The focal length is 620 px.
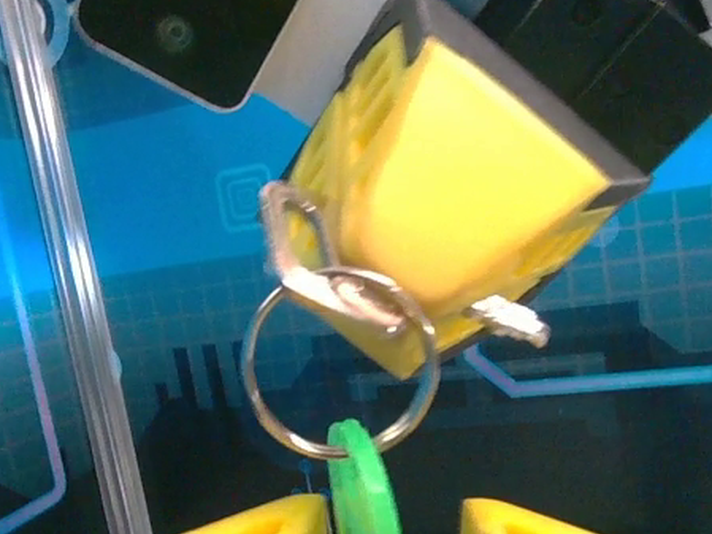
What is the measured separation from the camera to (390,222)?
0.080 metres

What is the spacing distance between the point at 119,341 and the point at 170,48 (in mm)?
757

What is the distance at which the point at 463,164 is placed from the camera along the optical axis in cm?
8.4

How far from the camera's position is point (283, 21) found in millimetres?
146

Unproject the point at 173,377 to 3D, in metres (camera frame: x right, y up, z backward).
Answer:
(-0.240, -0.147, -0.816)

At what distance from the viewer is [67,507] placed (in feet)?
2.529

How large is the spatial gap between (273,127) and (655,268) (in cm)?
45.3

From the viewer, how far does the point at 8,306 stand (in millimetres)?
742

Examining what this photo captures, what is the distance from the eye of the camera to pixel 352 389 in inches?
29.20

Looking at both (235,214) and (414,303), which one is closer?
(414,303)

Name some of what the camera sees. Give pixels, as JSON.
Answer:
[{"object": "ring", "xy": [251, 376]}]

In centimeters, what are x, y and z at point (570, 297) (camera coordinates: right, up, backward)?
(23.1, -3.3, -65.6)

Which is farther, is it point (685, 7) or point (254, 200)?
point (254, 200)

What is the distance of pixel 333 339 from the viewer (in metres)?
0.743

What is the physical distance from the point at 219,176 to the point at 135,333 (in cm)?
24.3

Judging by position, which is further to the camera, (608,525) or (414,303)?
(608,525)

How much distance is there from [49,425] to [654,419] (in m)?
0.714

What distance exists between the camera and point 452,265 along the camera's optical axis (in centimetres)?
8.1
